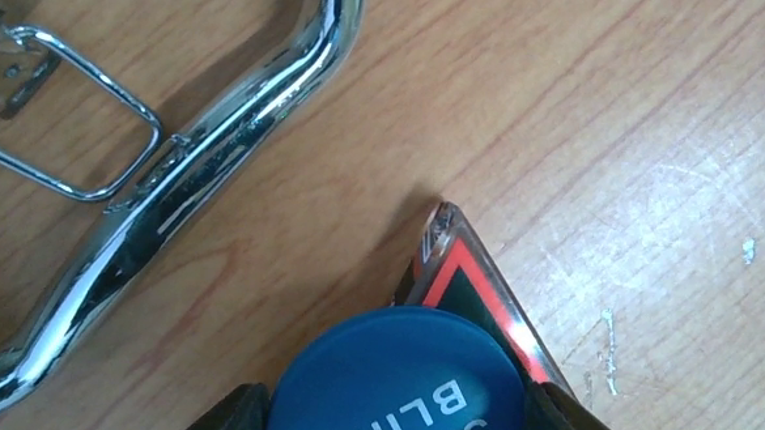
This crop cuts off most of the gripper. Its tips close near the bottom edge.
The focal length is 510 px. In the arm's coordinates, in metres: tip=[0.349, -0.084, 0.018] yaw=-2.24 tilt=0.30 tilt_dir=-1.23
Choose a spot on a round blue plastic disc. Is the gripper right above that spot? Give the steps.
Round blue plastic disc: pixel (395, 424)
Going straight down, the gripper lands at: (393, 416)
Gap right in the picture ≈ -0.002 m
Gap up in the picture ≈ 0.004 m
Picture right, in the arm's axes = (cos(yaw), sin(yaw)) = (cos(-2.24), sin(-2.24)) = (-0.620, -0.784)
Picture up, in the arm's axes = (-sin(yaw), cos(yaw)) = (0.784, -0.620)
Move = gap right × picture right + gap up × picture up = -0.002 × (-0.620, -0.784) + 0.004 × (0.784, -0.620) = (0.004, -0.001) m
Target = tip + move = (0.349, -0.084) + (0.004, -0.001) = (0.353, -0.085) m
Distance to move = √(0.004² + (-0.001)²) = 0.004 m
Lined up (within 0.02 m)? 0.004 < 0.02, so yes
